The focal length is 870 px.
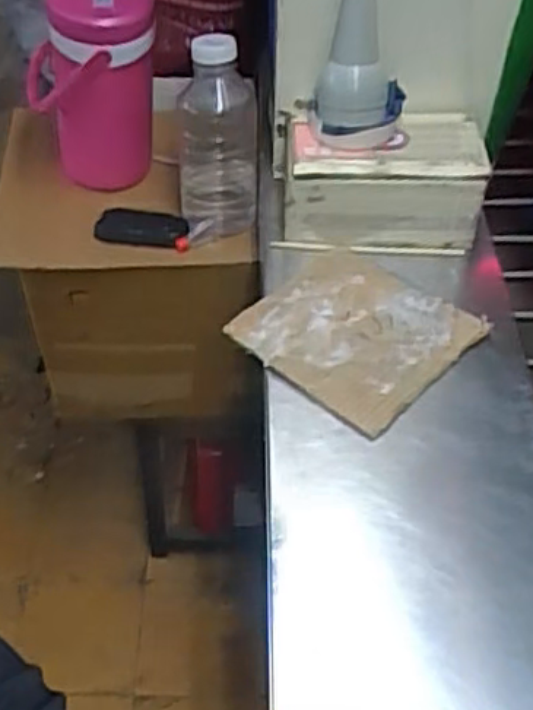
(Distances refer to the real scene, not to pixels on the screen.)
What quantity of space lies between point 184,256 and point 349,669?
0.582 metres

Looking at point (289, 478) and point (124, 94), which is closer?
point (289, 478)

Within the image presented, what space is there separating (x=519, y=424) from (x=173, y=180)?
1.944 feet

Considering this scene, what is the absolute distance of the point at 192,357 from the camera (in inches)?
44.69

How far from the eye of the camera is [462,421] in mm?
755

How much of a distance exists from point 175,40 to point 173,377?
474mm

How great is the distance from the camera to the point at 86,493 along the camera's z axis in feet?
5.501

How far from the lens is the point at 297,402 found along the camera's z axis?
0.764 meters

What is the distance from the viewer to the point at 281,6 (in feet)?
2.842

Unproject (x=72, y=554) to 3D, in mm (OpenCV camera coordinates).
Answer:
(-369, 378, 1613)

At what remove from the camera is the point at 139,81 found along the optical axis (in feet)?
3.374

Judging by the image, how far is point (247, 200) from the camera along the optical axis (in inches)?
42.12

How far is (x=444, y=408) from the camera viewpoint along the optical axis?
2.507 ft

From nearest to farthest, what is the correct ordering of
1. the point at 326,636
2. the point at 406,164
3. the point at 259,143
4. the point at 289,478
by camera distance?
the point at 326,636, the point at 289,478, the point at 406,164, the point at 259,143

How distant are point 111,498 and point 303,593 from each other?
1.068 meters

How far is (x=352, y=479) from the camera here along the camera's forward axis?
707 mm

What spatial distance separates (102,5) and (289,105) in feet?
0.852

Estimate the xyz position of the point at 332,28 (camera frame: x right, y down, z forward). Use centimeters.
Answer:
(6.8, -34.1, 93.2)

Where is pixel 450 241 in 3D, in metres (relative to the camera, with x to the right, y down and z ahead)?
(0.188, -0.116, 0.908)

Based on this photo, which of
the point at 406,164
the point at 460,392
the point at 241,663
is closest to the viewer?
the point at 460,392

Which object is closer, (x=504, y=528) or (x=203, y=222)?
(x=504, y=528)

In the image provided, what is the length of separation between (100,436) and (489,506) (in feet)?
3.766
